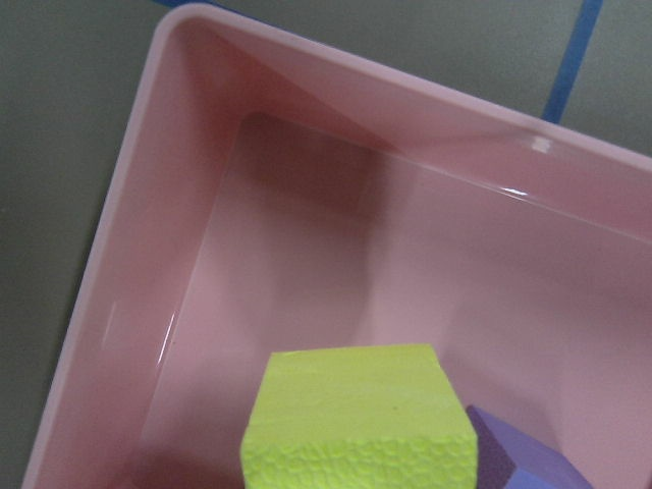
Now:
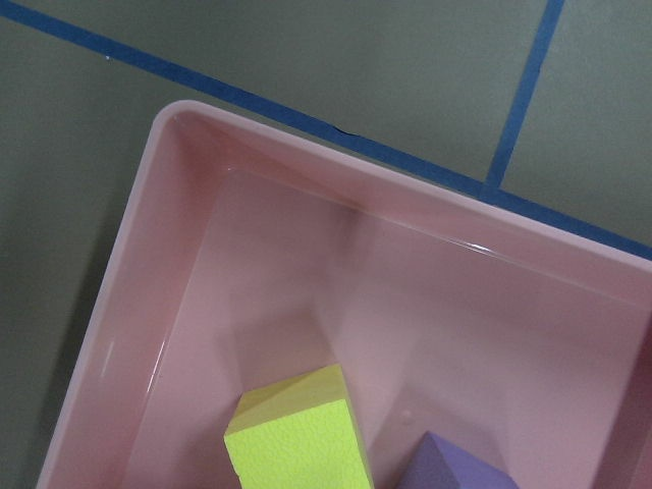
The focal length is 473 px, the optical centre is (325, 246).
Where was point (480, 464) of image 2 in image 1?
[529, 442]
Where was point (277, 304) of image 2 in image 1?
[301, 265]
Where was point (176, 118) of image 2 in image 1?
[183, 28]
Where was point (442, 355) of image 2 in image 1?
[487, 321]
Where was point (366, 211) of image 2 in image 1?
[402, 158]
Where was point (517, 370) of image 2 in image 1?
[572, 338]
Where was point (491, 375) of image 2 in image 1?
[543, 344]
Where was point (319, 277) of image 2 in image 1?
[348, 234]
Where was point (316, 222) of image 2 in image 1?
[344, 172]
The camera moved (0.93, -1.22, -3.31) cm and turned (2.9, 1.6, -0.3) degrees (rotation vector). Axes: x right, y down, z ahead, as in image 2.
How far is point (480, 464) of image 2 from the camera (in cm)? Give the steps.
Same point in image 1: (529, 442)
Lens distortion: small
Corrected for the turn = (529, 442) rotated by (-2.9, -1.6, 0.3) degrees = (517, 469)
Disparity in x = 517 − 480 = 37 px
Pixels from centre = 517 − 325 = 192 px
Depth = (focal length × move right − pixels from centre × move ahead) / disparity = (473 × 0.93 − 192 × (-3.31)) / 37 = (439.89 − (-635.52)) / 37 = 1075.41 / 37 = 29.1 cm
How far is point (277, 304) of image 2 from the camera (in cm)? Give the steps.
Same point in image 1: (301, 265)
Lens distortion: small
Corrected for the turn = (301, 265) rotated by (-2.9, -1.6, 0.3) degrees = (287, 289)
Disparity in y = 289 − 304 = -15 px
Pixels from centre = 289 − 246 = 43 px
Depth = (focal length × move down − pixels from centre × move ahead) / disparity = (473 × (-1.22) − 43 × (-3.31)) / (-15) = (-577.06 − (-142.33)) / (-15) = -434.73 / (-15) = 29.0 cm
